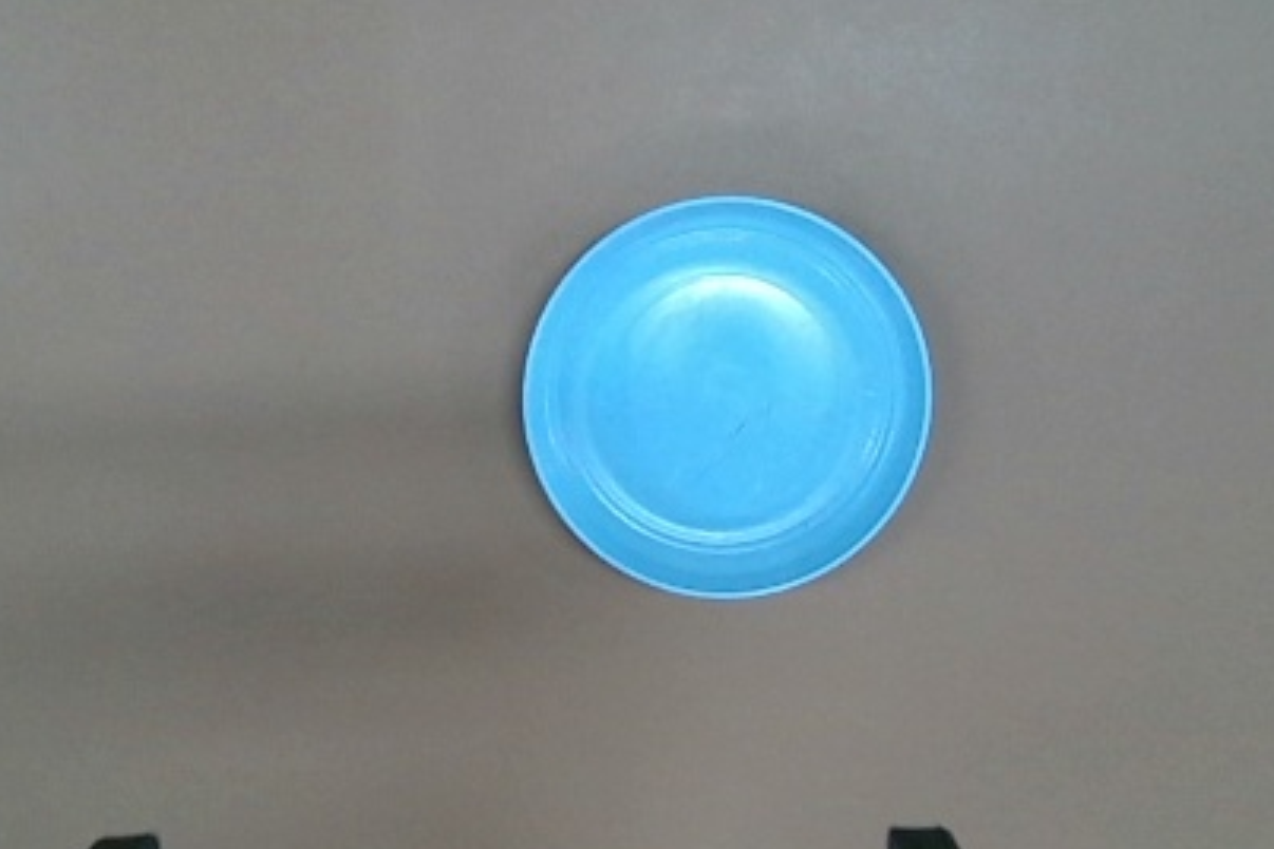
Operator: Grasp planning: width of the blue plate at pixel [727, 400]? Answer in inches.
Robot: Probably around 7.9 in.
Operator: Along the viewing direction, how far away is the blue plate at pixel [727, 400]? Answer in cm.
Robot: Estimated at 61.5 cm.
